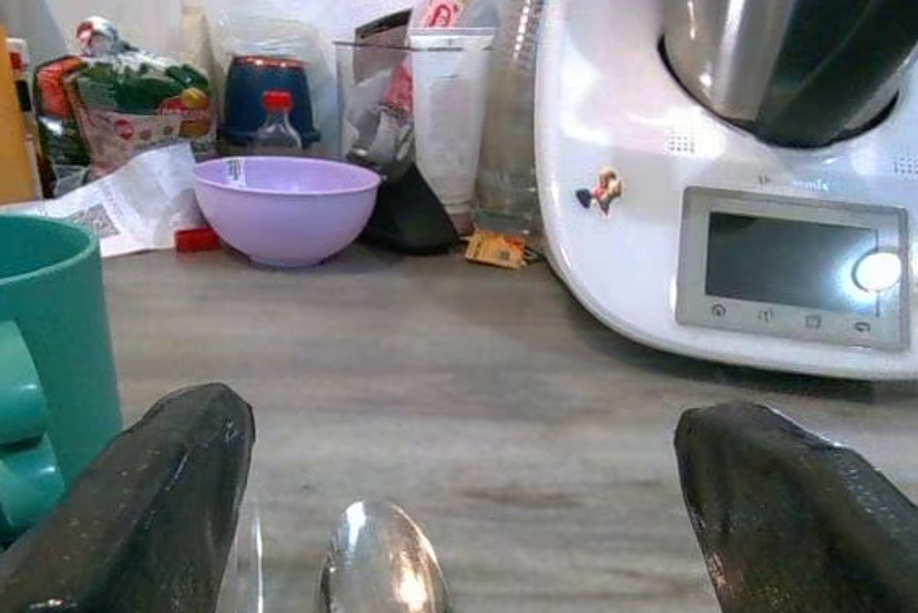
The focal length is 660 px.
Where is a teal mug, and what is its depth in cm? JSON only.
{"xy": [0, 381], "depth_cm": 17.1}
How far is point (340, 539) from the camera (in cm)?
20.9
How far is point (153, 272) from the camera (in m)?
0.480
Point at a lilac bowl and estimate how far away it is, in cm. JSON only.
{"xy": [290, 212], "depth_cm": 45.8}
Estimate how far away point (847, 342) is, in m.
0.351
